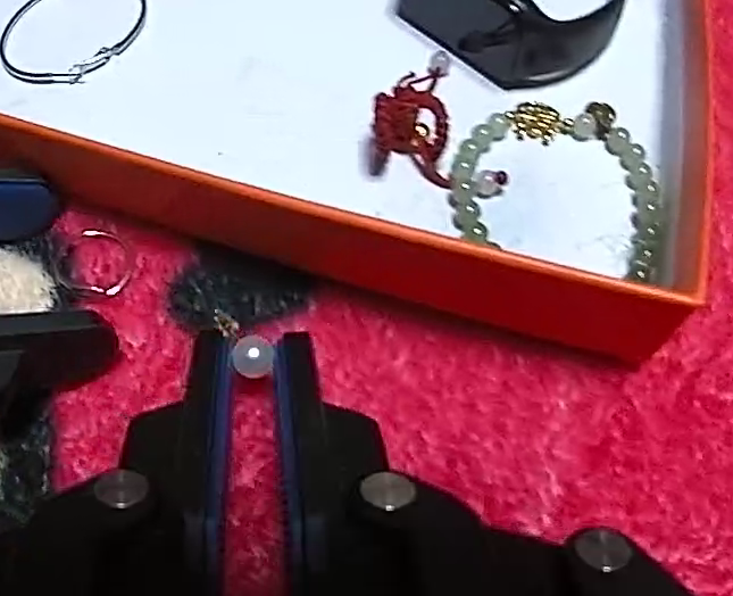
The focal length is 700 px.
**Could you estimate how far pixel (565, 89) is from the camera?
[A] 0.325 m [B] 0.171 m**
[B] 0.171 m

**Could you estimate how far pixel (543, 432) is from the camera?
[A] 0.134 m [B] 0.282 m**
[A] 0.134 m

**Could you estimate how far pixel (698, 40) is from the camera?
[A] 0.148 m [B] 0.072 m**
[A] 0.148 m

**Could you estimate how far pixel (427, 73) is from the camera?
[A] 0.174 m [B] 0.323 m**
[A] 0.174 m

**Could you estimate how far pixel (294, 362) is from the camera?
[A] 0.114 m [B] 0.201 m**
[A] 0.114 m

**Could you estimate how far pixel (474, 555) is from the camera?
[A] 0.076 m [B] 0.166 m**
[A] 0.076 m

